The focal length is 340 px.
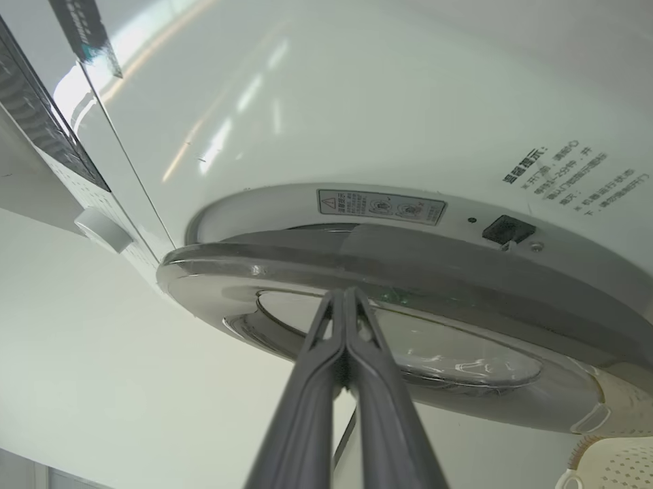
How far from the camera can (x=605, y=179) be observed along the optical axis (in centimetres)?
10.8

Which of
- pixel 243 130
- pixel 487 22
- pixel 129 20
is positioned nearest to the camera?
pixel 487 22

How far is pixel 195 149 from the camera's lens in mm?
181

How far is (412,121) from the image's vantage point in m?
0.124

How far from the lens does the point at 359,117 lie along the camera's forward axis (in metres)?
0.130

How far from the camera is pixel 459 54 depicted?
0.322 ft

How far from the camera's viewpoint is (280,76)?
125 mm

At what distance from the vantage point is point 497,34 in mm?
90

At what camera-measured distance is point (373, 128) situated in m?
0.132

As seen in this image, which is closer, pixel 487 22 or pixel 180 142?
pixel 487 22

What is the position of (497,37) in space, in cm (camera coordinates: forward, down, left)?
(9.1, -5.8, -4.8)

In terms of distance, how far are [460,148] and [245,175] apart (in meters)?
0.110

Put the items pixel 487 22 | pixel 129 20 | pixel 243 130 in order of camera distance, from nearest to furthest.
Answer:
pixel 487 22 < pixel 129 20 < pixel 243 130

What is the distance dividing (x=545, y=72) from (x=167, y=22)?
12.9cm

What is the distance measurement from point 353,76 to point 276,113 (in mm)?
41

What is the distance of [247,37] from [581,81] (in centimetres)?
10.8

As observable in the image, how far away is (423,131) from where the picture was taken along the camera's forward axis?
126 millimetres

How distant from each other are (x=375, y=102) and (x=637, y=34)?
0.248 feet

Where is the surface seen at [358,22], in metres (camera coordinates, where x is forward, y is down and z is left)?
(0.099, -0.067, -0.010)

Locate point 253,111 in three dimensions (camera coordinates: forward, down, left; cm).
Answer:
(14.5, -5.8, 3.2)

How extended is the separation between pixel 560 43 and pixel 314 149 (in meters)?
0.094

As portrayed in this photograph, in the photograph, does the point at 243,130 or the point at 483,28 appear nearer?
the point at 483,28
